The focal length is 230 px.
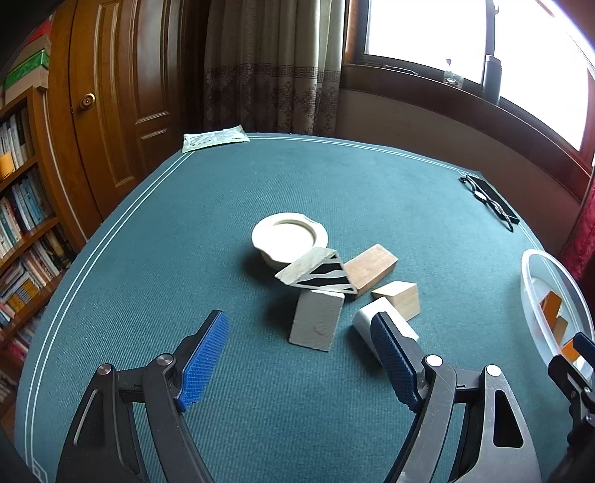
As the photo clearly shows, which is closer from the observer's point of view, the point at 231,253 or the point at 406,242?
the point at 231,253

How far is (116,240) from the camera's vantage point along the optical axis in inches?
8.29

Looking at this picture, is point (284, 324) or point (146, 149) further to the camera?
point (146, 149)

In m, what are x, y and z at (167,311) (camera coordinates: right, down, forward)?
(-0.105, 0.048, 0.160)

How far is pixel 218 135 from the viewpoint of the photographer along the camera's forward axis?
17.49 inches

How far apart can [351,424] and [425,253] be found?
0.19 meters

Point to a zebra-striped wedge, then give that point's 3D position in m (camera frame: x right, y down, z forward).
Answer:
(320, 274), at (0.015, 0.015, 0.151)

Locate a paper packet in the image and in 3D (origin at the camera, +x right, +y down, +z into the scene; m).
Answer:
(215, 138), at (-0.181, -0.248, 0.432)

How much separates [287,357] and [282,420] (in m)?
0.04

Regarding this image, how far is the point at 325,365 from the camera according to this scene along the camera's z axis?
5.58 inches

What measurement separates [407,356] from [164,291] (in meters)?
0.19

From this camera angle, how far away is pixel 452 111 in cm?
51.4

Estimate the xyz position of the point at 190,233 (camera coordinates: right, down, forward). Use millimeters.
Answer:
(-115, -20, 227)

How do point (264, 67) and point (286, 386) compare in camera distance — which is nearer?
point (286, 386)

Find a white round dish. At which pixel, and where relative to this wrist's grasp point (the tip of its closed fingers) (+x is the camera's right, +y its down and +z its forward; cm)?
(289,237), offset (-0.7, -4.7, 7.1)

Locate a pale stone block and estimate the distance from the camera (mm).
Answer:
(316,324), 150 mm

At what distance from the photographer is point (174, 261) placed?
198mm

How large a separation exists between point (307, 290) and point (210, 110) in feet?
3.30

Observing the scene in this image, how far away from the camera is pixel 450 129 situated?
554mm

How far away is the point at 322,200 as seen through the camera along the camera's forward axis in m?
0.29

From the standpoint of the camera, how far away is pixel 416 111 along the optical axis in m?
0.60

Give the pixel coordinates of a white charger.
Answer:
[392, 313]
